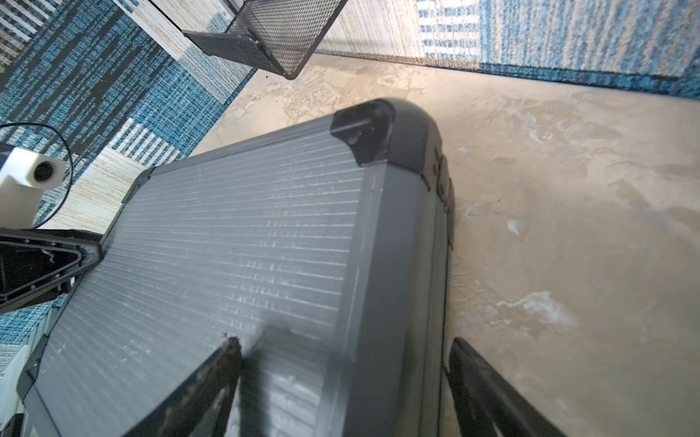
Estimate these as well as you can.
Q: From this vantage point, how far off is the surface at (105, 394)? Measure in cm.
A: Roughly 14.0 centimetres from the viewpoint.
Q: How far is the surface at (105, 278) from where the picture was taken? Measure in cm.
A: 22.1 centimetres from the camera.
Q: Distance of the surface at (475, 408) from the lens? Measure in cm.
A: Its depth is about 8.1 centimetres.
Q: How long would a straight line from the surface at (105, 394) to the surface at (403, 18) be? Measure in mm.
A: My estimate is 377 millimetres.
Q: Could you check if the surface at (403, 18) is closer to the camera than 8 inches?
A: no
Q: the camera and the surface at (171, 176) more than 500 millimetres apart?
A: no
